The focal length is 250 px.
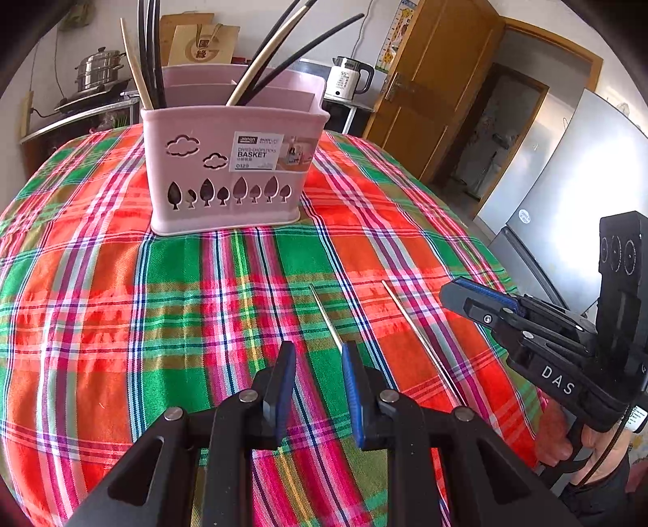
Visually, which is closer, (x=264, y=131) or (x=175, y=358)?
(x=175, y=358)

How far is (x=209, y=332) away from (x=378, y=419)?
0.117 meters

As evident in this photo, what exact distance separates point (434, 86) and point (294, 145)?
4.940ft

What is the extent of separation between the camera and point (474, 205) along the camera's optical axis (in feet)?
9.596

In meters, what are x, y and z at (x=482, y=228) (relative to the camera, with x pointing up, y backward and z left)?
(0.631, -2.368, -1.839)

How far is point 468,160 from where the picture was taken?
8.994ft

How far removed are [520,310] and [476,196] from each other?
4.099 metres

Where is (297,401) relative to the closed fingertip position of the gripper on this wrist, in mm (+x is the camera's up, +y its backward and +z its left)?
(-34, -3, 14)

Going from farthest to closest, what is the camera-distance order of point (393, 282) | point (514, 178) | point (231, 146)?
point (514, 178), point (393, 282), point (231, 146)

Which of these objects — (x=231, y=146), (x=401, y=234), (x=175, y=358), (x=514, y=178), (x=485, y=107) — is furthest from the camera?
(x=485, y=107)

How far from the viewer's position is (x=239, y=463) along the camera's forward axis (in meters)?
0.048

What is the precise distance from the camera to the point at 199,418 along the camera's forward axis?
0.223ft

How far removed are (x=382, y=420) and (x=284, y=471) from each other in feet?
0.252

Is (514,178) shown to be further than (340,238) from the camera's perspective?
Yes

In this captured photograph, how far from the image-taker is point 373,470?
116mm

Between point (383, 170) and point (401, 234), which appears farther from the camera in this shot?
point (383, 170)

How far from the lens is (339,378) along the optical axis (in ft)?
0.496

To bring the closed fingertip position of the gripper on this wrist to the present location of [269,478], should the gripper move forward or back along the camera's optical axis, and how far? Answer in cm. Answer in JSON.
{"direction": "back", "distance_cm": 3.1}

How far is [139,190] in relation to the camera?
0.668 ft

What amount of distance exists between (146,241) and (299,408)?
173 millimetres

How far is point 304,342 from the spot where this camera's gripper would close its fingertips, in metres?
0.032

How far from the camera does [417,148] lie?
1.399m

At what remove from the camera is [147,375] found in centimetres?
11.2

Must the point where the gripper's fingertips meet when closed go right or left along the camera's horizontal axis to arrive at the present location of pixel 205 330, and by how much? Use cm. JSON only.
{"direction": "left", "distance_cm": 7.3}

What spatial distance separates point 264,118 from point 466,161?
3.681 meters

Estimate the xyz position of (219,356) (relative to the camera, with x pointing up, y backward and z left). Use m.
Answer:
(-0.044, -0.136, 0.061)

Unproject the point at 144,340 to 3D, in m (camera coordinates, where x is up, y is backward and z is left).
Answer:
(-0.035, -0.125, 0.111)
